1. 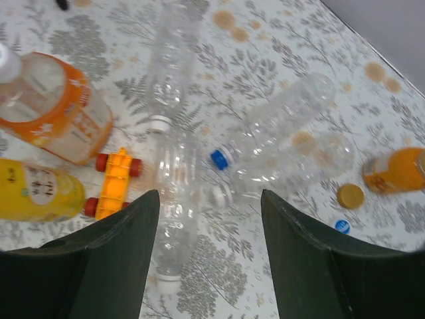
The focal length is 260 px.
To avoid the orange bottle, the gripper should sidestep left.
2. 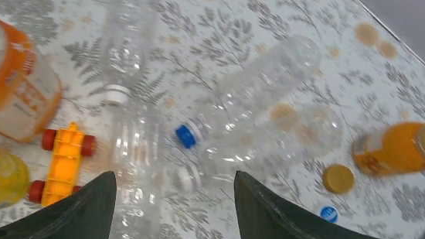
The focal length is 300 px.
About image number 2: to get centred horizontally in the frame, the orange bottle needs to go left.
